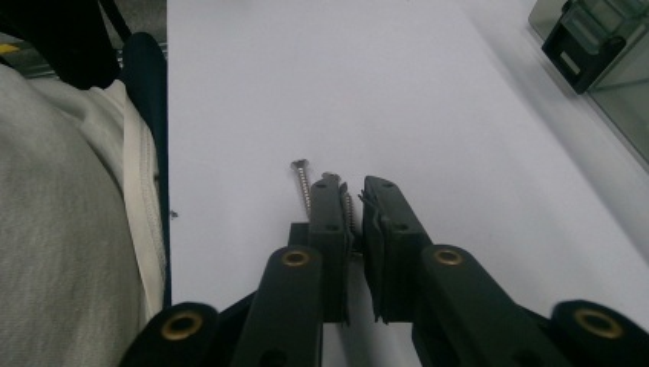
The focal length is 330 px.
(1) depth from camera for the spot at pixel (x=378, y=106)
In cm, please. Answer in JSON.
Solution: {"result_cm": 14.0}
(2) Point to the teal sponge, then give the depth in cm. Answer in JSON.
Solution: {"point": null, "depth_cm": null}
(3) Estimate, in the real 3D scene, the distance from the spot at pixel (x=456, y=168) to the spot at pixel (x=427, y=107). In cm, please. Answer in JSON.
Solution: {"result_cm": 3.1}
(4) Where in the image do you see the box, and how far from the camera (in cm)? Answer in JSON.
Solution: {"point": [582, 46], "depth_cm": 12.1}
